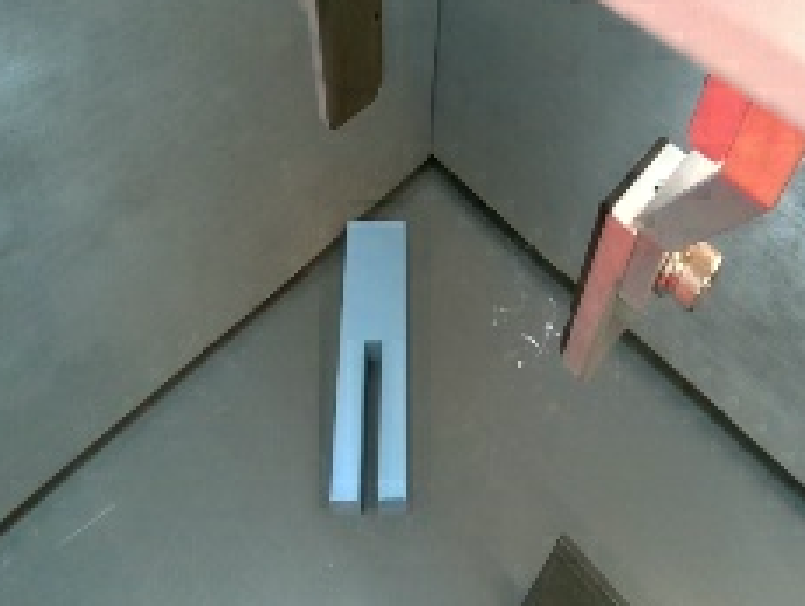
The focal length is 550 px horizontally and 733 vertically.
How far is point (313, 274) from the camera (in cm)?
36.8
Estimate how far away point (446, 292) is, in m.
0.36
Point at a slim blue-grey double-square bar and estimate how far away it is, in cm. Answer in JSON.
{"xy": [372, 317], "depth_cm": 33.3}
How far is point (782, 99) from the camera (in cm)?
6.2
